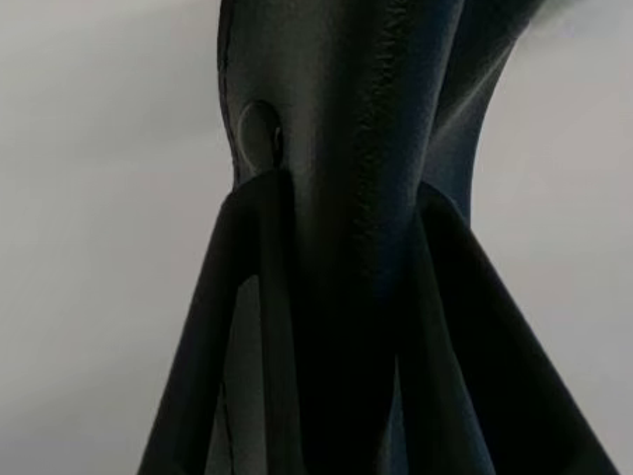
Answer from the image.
<question>is the camera less than 60 centimetres away from the spot at pixel (137, 51)
(A) No
(B) Yes</question>
<answer>(B)</answer>
<question>Which of the spot at pixel (114, 418) and the spot at pixel (559, 222) is at the greater distance from the camera?
(A) the spot at pixel (114, 418)
(B) the spot at pixel (559, 222)</question>
<answer>(B)</answer>
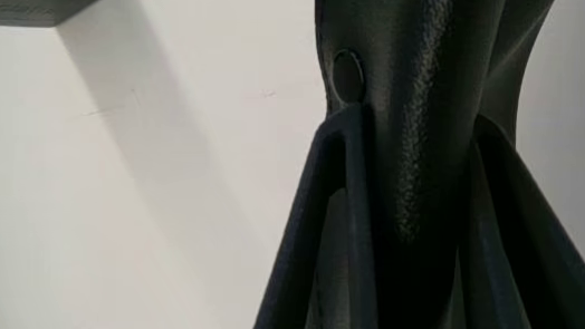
<question>is the camera less than 4.8 centimetres away from the spot at pixel (420, 93)
(A) No
(B) Yes</question>
<answer>(A)</answer>
<question>Which of the spot at pixel (193, 73) and the spot at pixel (48, 255) is at the greater distance from the camera?
(A) the spot at pixel (48, 255)
(B) the spot at pixel (193, 73)</question>
<answer>(A)</answer>
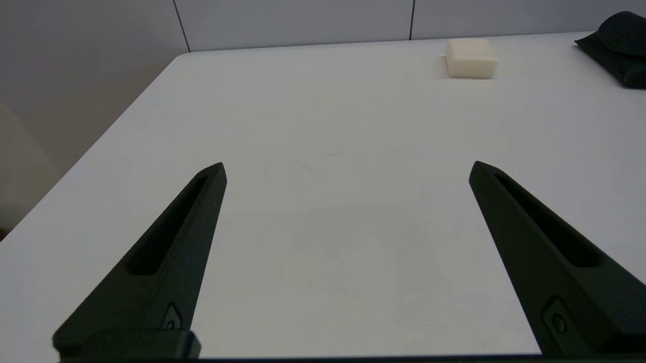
<question>is the camera less than 130 centimetres away from the spot at pixel (58, 78)
(A) Yes
(B) No</question>
<answer>(A)</answer>
<question>Which of the spot at pixel (537, 185) and the spot at pixel (191, 277) is at the greater distance from the camera?
(A) the spot at pixel (537, 185)
(B) the spot at pixel (191, 277)</question>
<answer>(A)</answer>
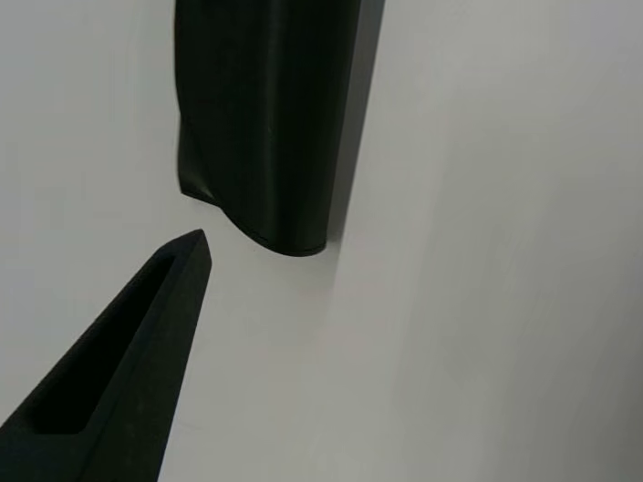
<question>is the camera less than 17 centimetres away from the spot at pixel (534, 311)
(A) No
(B) Yes</question>
<answer>(A)</answer>
<question>Which of the spot at pixel (426, 468) and the spot at pixel (38, 138) is at the greater distance from the camera?
(A) the spot at pixel (38, 138)
(B) the spot at pixel (426, 468)</question>
<answer>(A)</answer>
